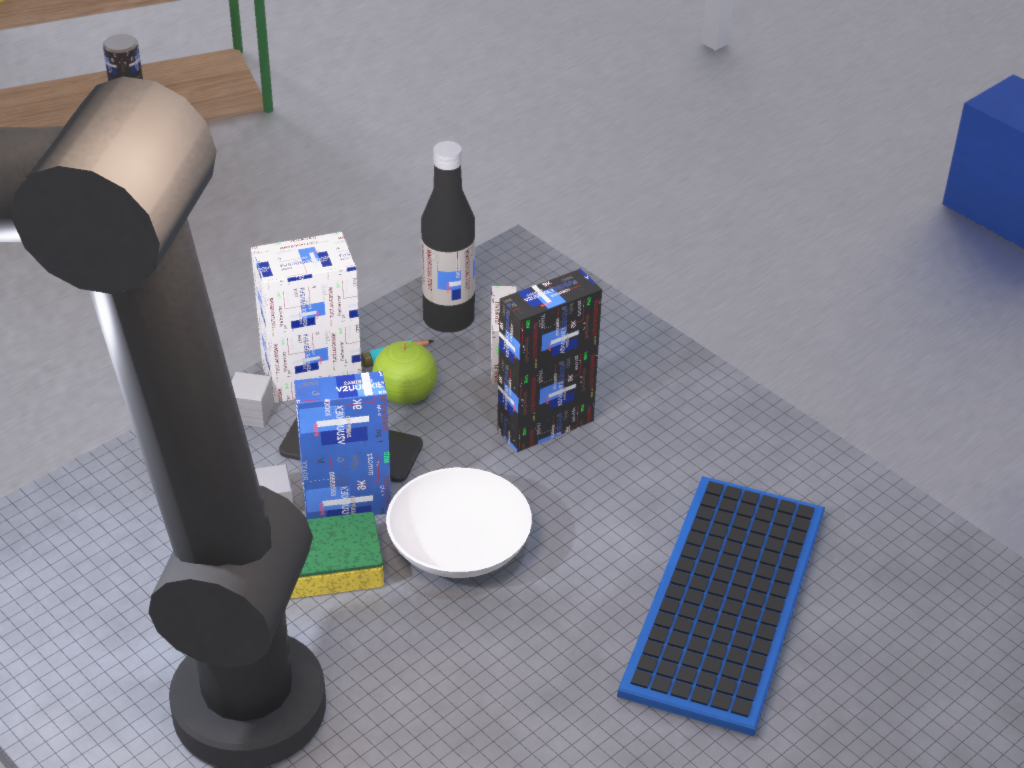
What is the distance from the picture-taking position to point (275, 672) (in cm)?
154.4

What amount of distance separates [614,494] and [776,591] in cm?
21.1

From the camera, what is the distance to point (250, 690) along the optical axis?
1.54 metres

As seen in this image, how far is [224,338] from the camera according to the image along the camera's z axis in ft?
10.59

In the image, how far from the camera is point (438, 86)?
12.755 feet

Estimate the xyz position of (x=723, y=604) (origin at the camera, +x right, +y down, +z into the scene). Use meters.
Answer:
(0.204, 0.212, 1.706)

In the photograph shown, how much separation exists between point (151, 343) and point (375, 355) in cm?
69.4

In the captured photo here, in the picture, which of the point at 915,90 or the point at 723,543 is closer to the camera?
the point at 723,543

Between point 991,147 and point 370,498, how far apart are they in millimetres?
2033

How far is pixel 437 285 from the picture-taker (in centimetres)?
198.5

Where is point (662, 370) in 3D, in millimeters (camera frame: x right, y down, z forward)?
(169, -15, 1985)

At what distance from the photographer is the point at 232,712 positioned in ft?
5.11

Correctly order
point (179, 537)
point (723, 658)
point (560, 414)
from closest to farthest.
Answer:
point (179, 537)
point (723, 658)
point (560, 414)

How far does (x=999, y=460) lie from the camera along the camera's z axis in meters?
3.02

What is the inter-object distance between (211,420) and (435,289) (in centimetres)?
67.0

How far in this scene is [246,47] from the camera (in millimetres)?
3997

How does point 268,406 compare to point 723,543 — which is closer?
point 723,543
